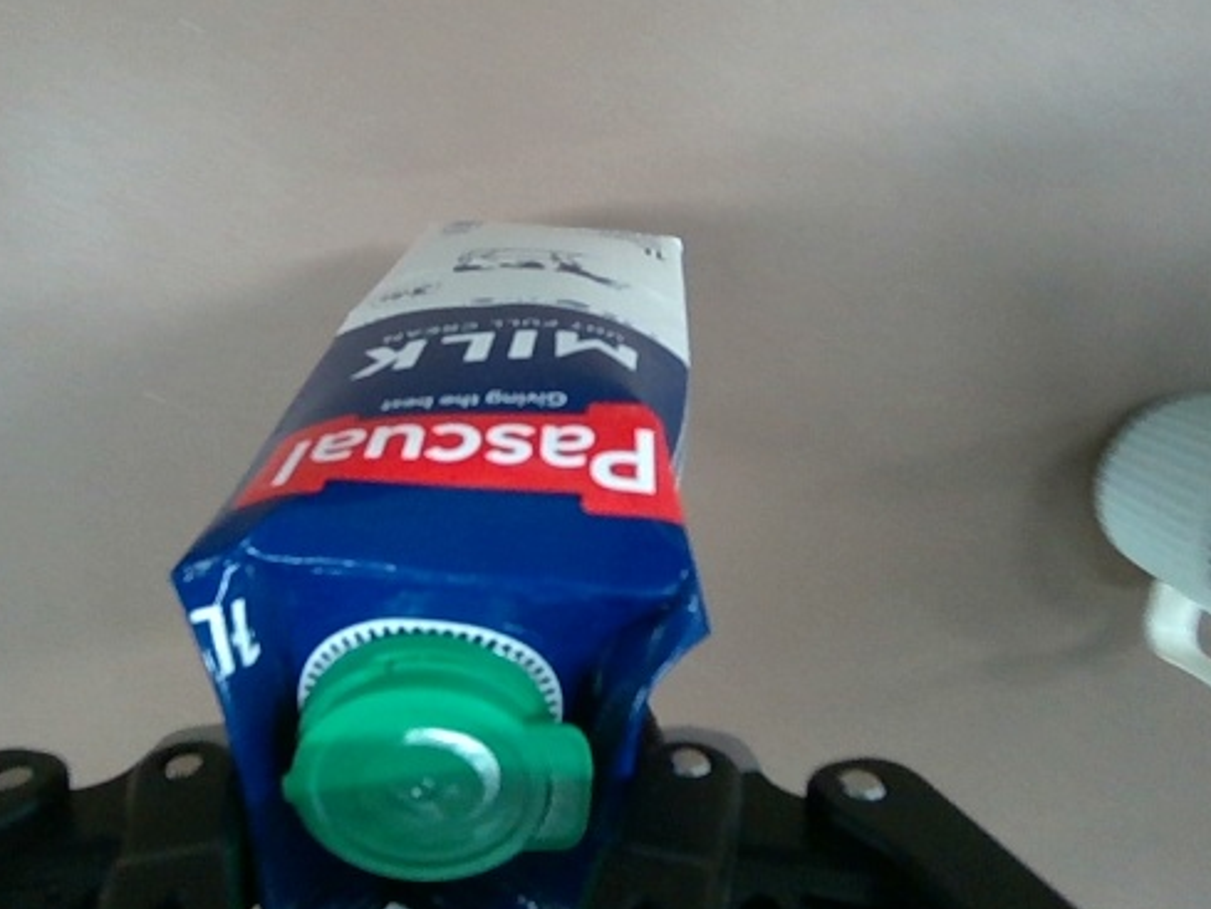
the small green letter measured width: Can't see any small green letter.
